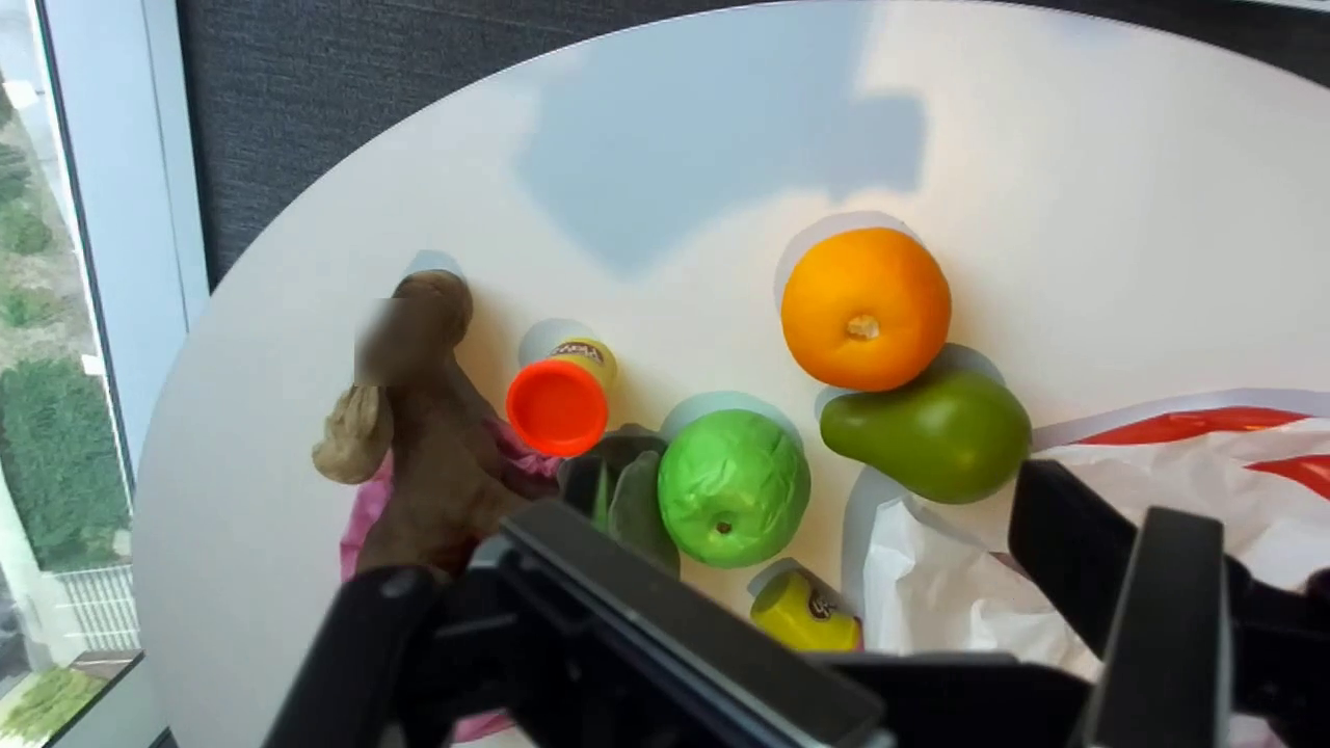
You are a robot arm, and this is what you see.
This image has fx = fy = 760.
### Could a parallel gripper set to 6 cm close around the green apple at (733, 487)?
no

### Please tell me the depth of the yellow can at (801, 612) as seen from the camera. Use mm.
431

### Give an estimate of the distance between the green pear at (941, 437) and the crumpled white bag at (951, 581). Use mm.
88

